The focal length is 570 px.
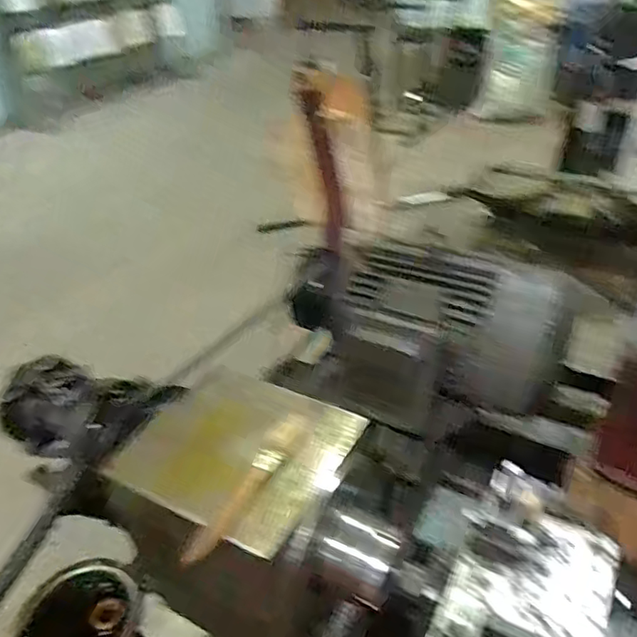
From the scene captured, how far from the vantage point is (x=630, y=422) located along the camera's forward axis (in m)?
0.58

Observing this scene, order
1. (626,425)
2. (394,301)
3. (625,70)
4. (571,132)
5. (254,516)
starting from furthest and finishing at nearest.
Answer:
(571,132)
(625,70)
(394,301)
(626,425)
(254,516)

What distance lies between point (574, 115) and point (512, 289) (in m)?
2.25

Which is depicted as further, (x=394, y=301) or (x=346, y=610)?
(x=394, y=301)

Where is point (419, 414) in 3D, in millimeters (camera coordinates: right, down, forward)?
(122, 116, 693)

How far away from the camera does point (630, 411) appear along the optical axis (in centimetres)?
57.5

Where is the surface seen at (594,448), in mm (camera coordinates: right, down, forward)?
(289, 136, 598)

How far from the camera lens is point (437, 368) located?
686 millimetres

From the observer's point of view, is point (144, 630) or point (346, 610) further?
point (144, 630)

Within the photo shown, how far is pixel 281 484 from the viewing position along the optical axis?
17.67 inches

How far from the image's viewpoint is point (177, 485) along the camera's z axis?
46.7cm

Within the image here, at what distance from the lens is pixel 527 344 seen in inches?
26.30

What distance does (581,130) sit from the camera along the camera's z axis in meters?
2.53

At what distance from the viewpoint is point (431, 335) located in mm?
693

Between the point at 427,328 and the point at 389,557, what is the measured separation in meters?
0.31

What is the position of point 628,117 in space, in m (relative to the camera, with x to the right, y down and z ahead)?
(1.331, -0.862, 2.458)

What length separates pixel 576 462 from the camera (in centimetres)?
60.5

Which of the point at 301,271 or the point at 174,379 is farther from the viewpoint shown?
the point at 301,271

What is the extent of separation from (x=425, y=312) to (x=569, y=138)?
7.634 feet

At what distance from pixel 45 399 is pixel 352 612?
1.319 ft

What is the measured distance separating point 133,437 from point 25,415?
0.713 feet

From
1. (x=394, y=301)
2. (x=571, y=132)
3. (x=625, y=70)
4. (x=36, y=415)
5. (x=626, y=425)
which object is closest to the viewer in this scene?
(x=626, y=425)

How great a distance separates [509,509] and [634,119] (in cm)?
252.2
